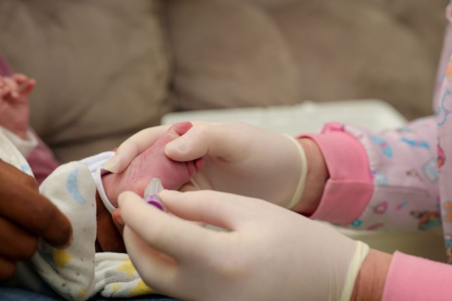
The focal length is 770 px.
So how far away from us is the purple lancet device in this picture? No need to be exact. The depth is 48 cm.
Compute the depth of point (54, 220) in camera coordinates. No need to be exact. Looks like 45 cm.
Where along the depth axis is the white latex glove @ (231, 160), counting from the camera? No need to be exact. It's 55 cm away.
Tell me the distance from the viewpoint to the pink long-sleeve cuff @ (343, 175). No need to be exact. Maybe 62 cm.
For this photo, is point (17, 5) or point (273, 149) closer to the camera? That would be point (273, 149).
dist the pink long-sleeve cuff @ (343, 175) to the purple lancet device @ (154, 193)? No need to be exact. approx 20 cm
